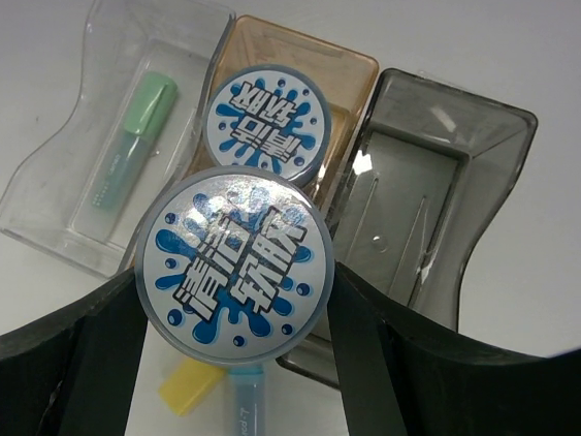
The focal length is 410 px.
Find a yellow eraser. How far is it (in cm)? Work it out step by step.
Position in the image: (192, 381)
Opposite edges: (175, 369), (205, 396)
Size in the image = √((205 − 175)² + (396 − 369)²) = 40 px
True size ≈ 2.4 cm
Depth = focal length × true size ÷ size in the image = 410 × 2.4 ÷ 40 = 24.6 cm
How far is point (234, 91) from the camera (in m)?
0.203
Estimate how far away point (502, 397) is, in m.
0.048
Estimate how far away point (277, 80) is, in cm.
20.2
